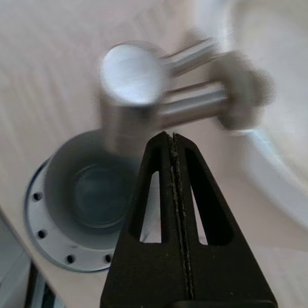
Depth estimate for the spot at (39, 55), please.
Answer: The spot at (39, 55) sits 369 mm from the camera.
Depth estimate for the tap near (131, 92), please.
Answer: The tap near (131, 92) sits 100 mm from the camera.
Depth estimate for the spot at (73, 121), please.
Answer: The spot at (73, 121) sits 361 mm from the camera.
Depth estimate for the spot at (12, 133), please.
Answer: The spot at (12, 133) sits 345 mm from the camera.
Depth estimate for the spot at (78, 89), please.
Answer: The spot at (78, 89) sits 369 mm from the camera.
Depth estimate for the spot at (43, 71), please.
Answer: The spot at (43, 71) sits 366 mm from the camera.
